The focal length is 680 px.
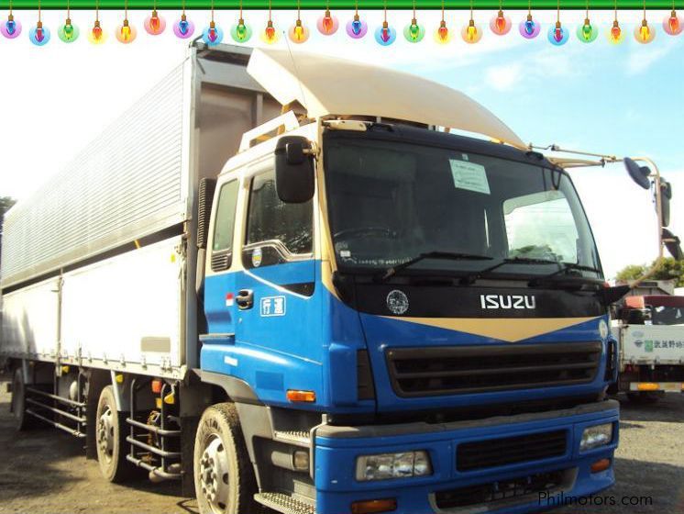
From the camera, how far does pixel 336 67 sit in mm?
4773

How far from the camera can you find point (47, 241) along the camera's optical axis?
991cm

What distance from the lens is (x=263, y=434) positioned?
418cm

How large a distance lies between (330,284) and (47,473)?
5.73m

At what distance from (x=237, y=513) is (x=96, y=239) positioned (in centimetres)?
425

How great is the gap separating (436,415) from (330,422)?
2.17ft

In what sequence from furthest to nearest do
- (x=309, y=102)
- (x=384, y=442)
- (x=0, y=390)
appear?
(x=0, y=390) > (x=309, y=102) > (x=384, y=442)

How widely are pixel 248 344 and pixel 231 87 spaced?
2.33 m

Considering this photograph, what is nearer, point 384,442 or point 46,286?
point 384,442

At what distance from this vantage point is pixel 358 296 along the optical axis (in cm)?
374

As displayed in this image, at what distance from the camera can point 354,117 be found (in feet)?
14.3

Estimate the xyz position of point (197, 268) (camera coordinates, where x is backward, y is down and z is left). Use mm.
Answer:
(-5223, 88, 1113)

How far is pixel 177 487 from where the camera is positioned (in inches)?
271

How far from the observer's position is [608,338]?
480 cm

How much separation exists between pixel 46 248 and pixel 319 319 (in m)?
7.48

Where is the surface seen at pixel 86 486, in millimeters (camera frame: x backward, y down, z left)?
(-6984, 2368, 2633)

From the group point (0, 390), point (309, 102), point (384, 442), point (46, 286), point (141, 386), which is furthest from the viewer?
point (0, 390)

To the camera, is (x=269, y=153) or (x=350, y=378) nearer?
(x=350, y=378)

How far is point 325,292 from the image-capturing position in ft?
12.3

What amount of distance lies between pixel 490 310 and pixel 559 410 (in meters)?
0.89

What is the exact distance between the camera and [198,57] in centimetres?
551

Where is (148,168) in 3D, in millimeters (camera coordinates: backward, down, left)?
(-6215, -812, 1771)

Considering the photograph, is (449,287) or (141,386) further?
(141,386)
